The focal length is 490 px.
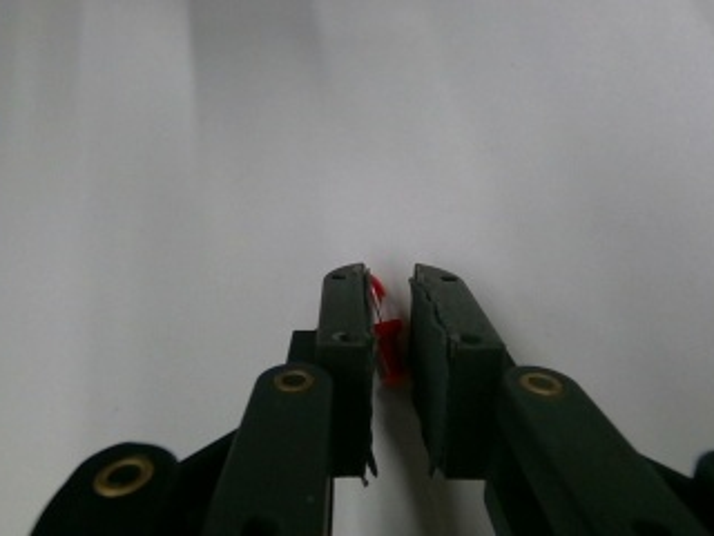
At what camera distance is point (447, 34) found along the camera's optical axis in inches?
5.67

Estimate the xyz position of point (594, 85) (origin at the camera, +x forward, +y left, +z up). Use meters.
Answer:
(0.131, -0.063, 0.049)

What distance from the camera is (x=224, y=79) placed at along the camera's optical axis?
0.151 m

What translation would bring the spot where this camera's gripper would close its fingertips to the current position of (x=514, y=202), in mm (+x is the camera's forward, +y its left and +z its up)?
(10, -34, 23)

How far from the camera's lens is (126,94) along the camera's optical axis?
0.155 metres

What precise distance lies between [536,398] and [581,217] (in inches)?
2.85

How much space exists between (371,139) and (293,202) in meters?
0.028

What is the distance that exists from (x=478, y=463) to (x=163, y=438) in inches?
3.09

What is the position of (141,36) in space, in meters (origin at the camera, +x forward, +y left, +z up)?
(0.163, 0.074, 0.079)

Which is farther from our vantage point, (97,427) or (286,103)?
(286,103)

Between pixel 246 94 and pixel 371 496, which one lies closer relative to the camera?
pixel 371 496

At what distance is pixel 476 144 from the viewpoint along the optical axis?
5.12 inches

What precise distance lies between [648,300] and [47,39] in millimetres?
207

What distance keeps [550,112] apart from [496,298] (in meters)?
0.054

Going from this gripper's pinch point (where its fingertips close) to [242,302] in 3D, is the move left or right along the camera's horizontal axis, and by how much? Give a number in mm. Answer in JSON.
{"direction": "left", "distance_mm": 35}

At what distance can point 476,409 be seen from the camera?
2.77 inches

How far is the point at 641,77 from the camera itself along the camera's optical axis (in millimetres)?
130

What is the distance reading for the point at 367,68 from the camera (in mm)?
144

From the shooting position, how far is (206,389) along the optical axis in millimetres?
118

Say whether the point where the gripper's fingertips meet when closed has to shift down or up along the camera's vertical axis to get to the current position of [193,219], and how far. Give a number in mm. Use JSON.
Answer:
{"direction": "up", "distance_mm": 20}

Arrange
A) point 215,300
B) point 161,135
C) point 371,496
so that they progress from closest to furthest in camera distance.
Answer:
point 371,496
point 215,300
point 161,135

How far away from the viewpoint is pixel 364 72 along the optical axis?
5.66 inches

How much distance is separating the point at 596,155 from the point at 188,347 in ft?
0.376

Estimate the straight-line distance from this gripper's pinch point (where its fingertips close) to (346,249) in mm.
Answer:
19

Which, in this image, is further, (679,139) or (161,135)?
(161,135)

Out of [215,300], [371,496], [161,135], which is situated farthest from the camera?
[161,135]

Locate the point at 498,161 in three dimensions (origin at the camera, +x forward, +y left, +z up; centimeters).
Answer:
(12.8, -3.7, 2.8)
